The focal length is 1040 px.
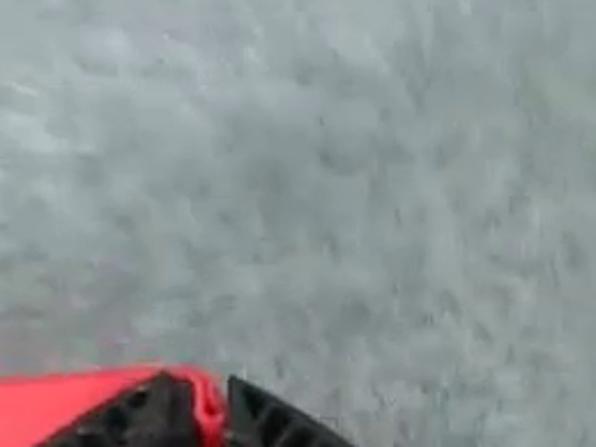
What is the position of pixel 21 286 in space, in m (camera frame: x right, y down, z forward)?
(-0.058, 0.013, 0.216)

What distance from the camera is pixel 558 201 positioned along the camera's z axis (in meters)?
0.23

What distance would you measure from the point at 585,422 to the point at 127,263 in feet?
0.34

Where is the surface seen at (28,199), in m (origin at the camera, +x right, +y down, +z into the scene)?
(-0.057, -0.005, 0.220)

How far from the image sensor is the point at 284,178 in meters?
0.23

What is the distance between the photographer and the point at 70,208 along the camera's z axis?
0.22 meters

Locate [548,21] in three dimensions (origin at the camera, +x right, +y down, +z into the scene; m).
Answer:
(0.056, -0.045, 0.236)

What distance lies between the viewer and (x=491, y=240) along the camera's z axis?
226 mm

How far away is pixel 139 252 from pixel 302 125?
45mm

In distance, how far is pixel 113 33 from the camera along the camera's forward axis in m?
0.23

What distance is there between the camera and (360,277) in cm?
22.2

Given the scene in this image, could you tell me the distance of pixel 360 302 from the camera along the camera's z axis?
221 millimetres

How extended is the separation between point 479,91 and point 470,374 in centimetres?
6.2

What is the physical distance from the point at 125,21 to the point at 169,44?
0.01 meters

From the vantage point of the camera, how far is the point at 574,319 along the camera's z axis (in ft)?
0.74

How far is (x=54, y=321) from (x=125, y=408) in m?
0.10

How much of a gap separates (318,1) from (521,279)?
7.5cm

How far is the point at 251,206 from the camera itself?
223 mm
